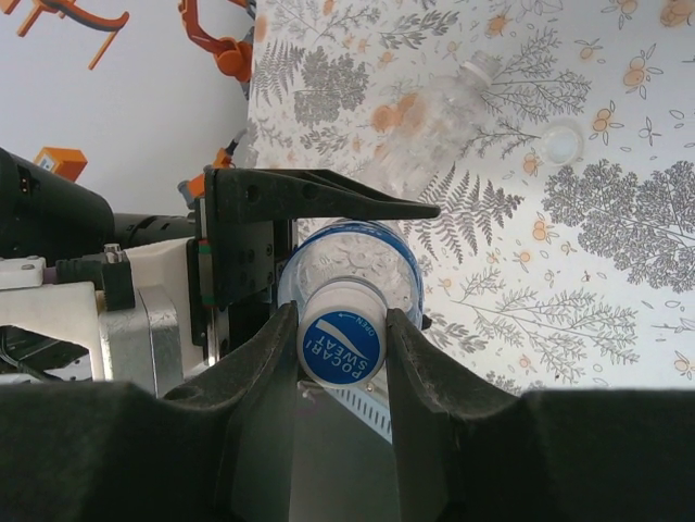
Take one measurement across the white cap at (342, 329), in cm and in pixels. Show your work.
Real size ~ 3.5 cm
Endpoints: (342, 280), (342, 386)
Size in pixels = 386 - 280 = 106 px
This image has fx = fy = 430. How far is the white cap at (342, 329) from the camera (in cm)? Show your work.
Depth = focal length * real size / size in pixels = 430 * 3.5 / 106 = 14.2 cm
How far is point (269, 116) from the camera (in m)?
0.680
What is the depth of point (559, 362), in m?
0.364
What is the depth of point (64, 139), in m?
0.621
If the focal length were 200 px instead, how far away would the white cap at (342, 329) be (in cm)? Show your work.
Depth = focal length * real size / size in pixels = 200 * 3.5 / 106 = 6.6 cm
